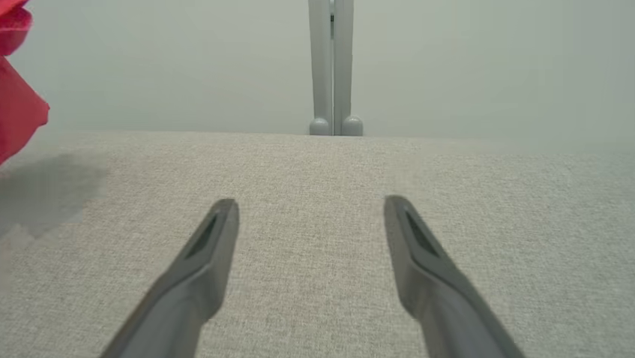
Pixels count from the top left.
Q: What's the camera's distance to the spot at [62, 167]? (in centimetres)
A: 33.5 centimetres.
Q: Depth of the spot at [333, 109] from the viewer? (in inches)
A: 27.5 inches.
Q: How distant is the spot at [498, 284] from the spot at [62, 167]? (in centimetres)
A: 37.1 centimetres.
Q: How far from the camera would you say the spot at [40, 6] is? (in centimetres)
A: 62.1 centimetres.
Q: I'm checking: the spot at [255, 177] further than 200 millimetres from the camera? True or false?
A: True.
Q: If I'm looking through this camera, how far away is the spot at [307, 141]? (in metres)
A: 0.383 metres.
